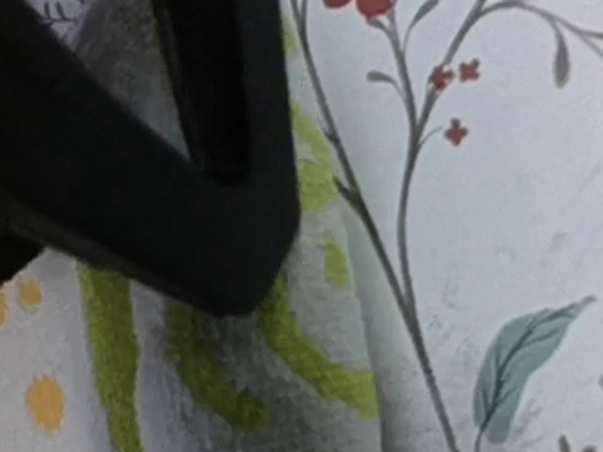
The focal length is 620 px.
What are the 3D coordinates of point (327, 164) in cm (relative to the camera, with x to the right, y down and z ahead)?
(0.4, -1.0, 10.0)

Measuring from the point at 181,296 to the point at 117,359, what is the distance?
0.154 ft

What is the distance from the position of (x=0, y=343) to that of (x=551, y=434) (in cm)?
11.0

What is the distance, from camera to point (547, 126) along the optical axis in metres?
0.091

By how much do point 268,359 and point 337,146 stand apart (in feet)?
0.143

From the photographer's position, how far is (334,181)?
99 mm

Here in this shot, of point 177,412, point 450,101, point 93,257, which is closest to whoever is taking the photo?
point 93,257

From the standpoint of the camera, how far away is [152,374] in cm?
8.2

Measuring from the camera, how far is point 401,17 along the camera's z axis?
0.103 m

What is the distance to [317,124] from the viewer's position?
10.7cm

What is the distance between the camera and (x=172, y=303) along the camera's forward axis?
8.3 centimetres

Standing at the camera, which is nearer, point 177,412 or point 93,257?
point 93,257

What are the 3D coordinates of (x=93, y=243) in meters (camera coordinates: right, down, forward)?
(-0.016, 0.001, 0.047)

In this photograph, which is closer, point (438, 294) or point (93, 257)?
point (93, 257)

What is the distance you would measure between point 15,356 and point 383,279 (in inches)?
3.10

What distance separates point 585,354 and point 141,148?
0.072 metres

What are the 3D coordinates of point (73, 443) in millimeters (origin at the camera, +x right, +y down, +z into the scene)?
(-45, 43, 112)

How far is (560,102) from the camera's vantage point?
0.295ft

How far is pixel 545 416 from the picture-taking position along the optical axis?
0.289 feet

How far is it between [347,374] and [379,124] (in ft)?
0.146

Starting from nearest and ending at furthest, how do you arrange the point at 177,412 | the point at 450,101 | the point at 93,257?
the point at 93,257, the point at 177,412, the point at 450,101

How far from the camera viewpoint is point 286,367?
0.253ft

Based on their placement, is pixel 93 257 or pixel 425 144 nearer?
pixel 93 257
